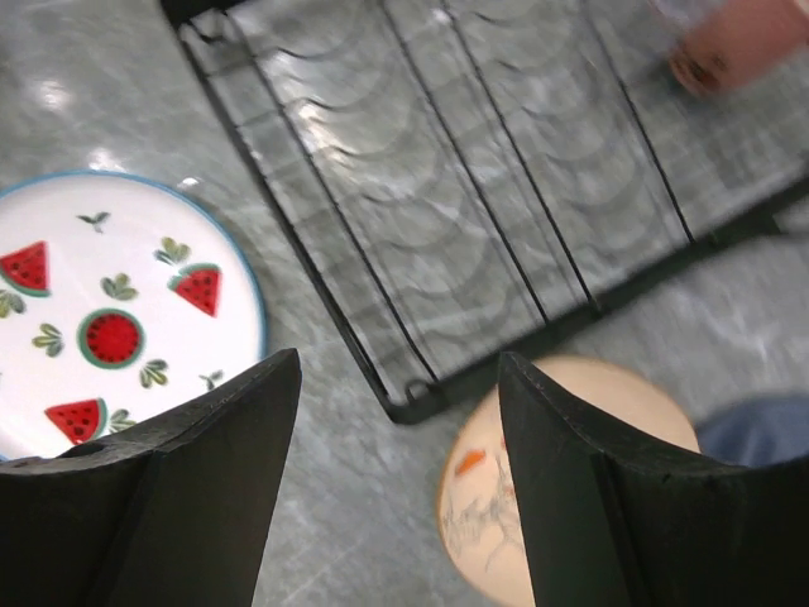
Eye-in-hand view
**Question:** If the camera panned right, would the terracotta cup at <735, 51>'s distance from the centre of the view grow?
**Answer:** No.

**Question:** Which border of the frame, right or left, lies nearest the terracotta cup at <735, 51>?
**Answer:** Right.

